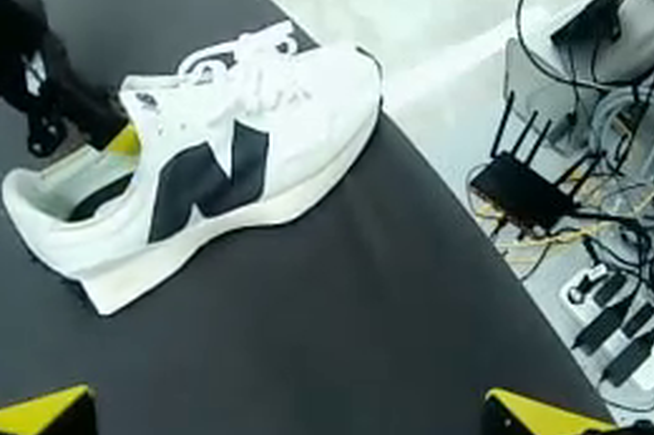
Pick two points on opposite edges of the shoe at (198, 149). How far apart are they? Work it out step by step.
Actual size ≈ 11.7 cm
Opposite edges: (162, 79), (238, 226)
Size in the image = √((238 − 162)² + (226 − 79)²) = 165 px
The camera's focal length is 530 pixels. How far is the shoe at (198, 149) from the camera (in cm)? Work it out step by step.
Depth = focal length × actual size / size in the image = 530 × 11.7 / 165 = 37.6 cm
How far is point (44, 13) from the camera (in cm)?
24.7
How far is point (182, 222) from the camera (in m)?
0.360
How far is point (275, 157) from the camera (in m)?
0.364
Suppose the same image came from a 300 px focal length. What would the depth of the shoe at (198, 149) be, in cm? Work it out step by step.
Depth = focal length × actual size / size in the image = 300 × 11.7 / 165 = 21.3 cm
